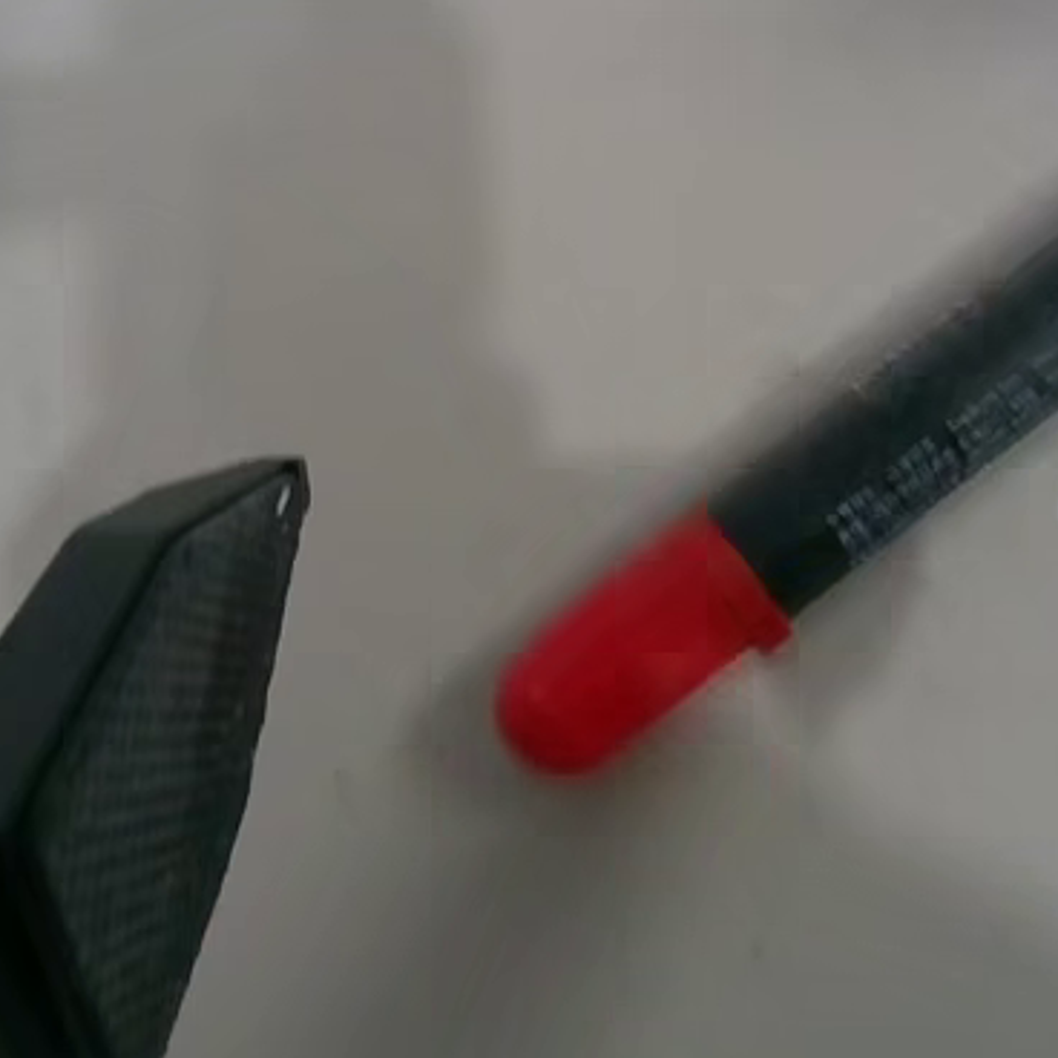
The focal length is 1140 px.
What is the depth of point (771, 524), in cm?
14.6
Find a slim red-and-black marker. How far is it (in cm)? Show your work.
Location: (714, 593)
Edges: (873, 371), (958, 483)
Apparent span = sqrt((958 - 873)**2 + (483 - 371)**2) = 141 px
True span ~ 1.8 cm
Distance = focal length * true span / apparent span = 1140 * 1.8 / 141 = 14.6 cm
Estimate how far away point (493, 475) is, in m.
0.16
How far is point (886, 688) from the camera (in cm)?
14.7
